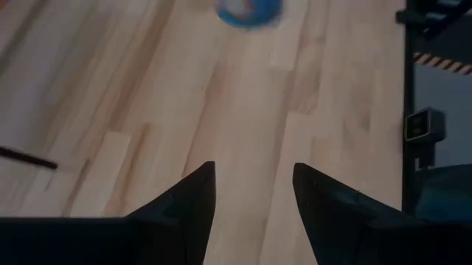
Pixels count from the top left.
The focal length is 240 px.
Tell me the sideways distance I'd have to cover to line up with the black bar at (20,157). Tell me briefly.
Best guess: 33.9 cm left.
how far do the fingers have to go forward to get to the black bar at (20,157)
Tell me briefly.
Approximately 22.6 cm.
The gripper tips — how far from the can at (243,13)? Tell me briefly.
Something like 43.8 cm.
